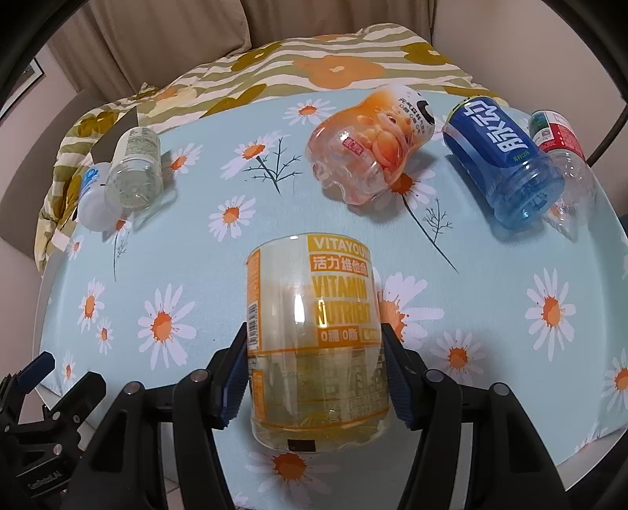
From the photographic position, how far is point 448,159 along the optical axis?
0.17 meters

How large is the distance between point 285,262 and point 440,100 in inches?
10.81

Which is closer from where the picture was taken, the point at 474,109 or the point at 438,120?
the point at 474,109

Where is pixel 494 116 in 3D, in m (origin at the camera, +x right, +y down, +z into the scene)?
(0.121, -0.101, 0.103)

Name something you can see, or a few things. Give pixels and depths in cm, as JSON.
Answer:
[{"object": "daisy tablecloth", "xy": [196, 274], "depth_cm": 16.3}]

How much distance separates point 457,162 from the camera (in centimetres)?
16.4

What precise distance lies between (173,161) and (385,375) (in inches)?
11.45

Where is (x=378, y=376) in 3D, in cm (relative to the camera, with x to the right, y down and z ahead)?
(2.4, 4.1, 8.3)

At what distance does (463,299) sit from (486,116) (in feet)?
0.41

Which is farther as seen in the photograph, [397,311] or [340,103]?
[340,103]

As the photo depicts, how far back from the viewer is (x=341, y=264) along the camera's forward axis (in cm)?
9.0

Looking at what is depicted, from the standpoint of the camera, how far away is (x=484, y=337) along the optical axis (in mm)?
115

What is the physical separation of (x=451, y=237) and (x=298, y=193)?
113 mm

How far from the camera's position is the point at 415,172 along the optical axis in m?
0.17

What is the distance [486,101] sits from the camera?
107mm

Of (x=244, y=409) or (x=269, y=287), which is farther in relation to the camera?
(x=244, y=409)

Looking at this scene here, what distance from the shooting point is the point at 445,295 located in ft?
0.42

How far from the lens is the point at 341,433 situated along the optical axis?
6.7cm
